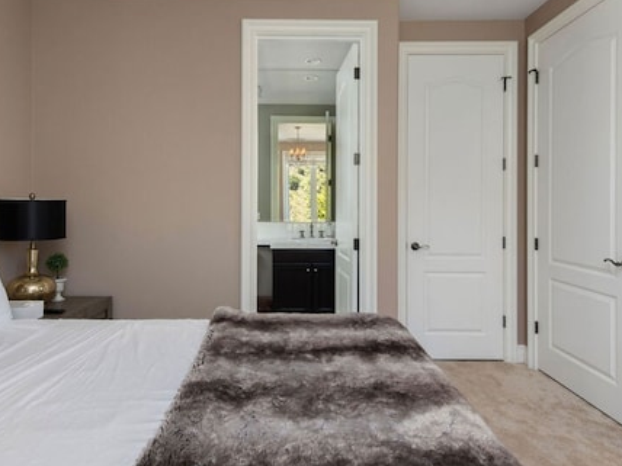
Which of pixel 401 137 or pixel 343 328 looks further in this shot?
pixel 401 137

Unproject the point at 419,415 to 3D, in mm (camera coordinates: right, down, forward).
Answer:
(249, 421, 1040)

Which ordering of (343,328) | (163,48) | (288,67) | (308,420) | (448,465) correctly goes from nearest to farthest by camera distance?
1. (448,465)
2. (308,420)
3. (343,328)
4. (163,48)
5. (288,67)

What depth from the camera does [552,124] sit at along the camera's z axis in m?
3.01

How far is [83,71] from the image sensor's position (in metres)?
2.86

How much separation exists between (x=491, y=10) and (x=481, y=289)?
6.96 feet

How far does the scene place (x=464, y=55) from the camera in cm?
339

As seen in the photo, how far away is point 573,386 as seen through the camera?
296cm

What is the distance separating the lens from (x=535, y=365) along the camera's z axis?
3.37 metres

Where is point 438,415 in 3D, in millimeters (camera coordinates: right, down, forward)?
(292, 420, 1040)

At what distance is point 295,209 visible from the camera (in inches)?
194

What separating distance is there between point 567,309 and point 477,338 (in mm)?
746

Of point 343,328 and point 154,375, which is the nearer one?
point 154,375

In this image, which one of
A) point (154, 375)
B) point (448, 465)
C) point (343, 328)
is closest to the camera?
point (448, 465)

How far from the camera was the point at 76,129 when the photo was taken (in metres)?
2.88

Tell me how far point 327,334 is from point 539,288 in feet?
7.41

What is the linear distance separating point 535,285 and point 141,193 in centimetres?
294

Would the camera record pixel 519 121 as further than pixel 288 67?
No

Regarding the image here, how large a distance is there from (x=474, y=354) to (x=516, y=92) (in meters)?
2.08

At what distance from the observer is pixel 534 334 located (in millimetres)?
3375

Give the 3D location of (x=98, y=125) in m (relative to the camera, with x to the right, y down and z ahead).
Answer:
(-1.46, -0.74, 2.89)

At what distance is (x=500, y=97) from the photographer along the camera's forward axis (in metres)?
3.39

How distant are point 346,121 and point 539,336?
216 cm
